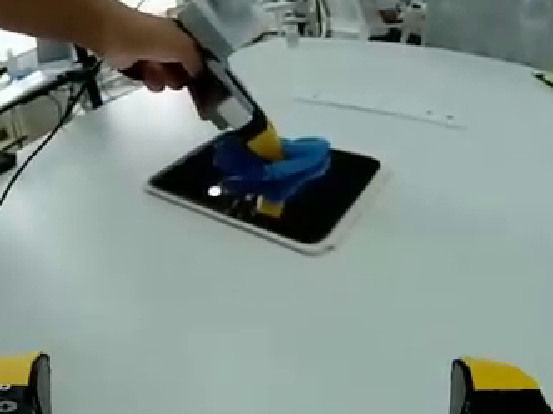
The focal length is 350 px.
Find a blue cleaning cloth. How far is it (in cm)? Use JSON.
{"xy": [274, 180], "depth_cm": 33.4}
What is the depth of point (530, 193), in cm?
26.8
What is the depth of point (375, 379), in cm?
17.2
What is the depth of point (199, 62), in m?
0.298
